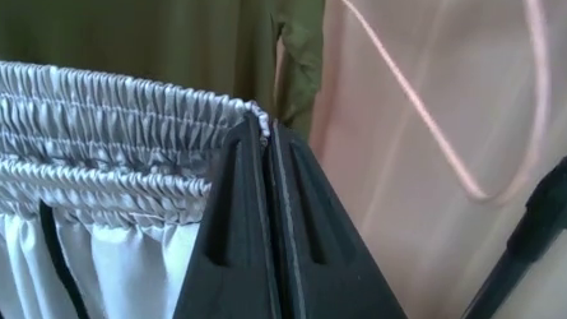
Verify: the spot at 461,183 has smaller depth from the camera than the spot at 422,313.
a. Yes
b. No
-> a
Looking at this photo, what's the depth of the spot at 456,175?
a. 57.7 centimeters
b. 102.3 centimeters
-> a
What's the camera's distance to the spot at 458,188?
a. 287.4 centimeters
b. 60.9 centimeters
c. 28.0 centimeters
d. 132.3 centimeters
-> b
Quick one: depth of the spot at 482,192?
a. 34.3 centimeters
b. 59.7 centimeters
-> b
